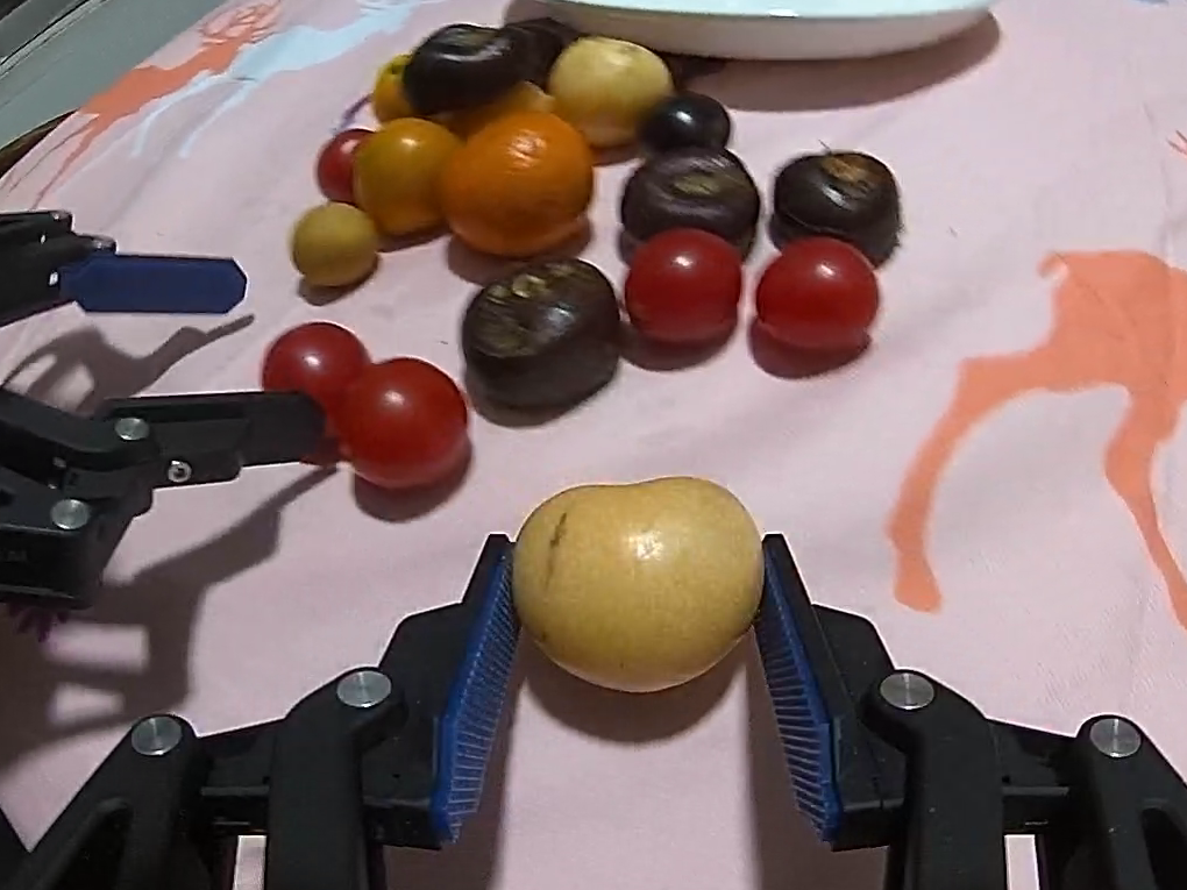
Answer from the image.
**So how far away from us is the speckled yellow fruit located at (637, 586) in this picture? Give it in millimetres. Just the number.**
97

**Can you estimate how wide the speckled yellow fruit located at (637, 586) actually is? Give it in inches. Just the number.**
1.5

